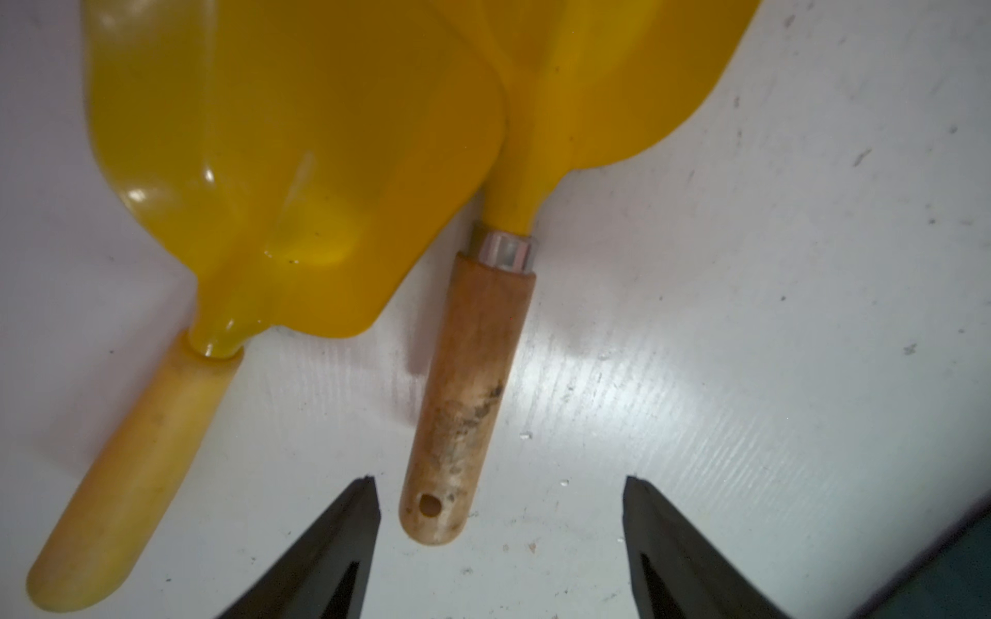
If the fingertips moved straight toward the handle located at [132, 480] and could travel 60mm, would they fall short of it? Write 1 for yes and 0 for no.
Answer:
1
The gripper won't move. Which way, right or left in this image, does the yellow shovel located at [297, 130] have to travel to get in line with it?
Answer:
right
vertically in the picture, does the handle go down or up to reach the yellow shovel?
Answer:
up
